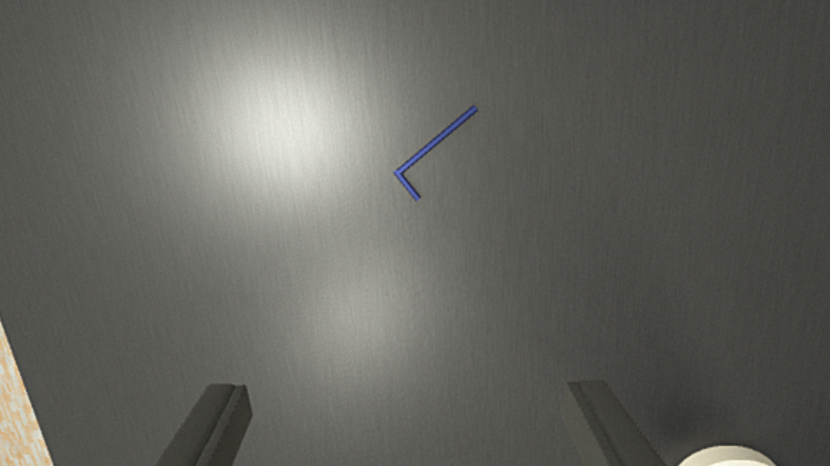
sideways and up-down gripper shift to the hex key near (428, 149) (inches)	right: 0.9, up: 0.4
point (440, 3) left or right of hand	right
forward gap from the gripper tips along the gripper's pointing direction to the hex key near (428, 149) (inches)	10.2
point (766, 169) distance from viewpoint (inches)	12.0
